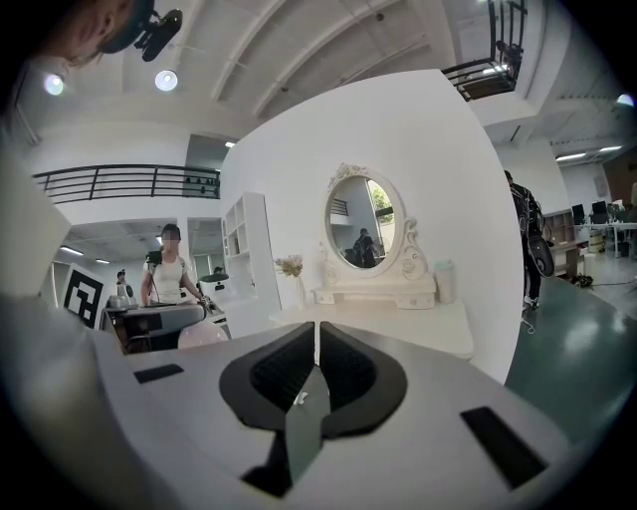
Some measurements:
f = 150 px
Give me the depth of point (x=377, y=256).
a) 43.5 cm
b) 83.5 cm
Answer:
b)
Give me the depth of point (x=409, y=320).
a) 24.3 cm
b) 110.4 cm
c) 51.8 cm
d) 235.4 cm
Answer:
c)
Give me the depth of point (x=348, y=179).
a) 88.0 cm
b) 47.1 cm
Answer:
a)
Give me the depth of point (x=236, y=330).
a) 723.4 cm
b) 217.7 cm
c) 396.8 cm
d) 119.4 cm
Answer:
d)
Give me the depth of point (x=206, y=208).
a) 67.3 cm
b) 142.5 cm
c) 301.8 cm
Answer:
c)
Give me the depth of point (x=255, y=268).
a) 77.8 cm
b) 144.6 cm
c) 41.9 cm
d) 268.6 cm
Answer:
b)
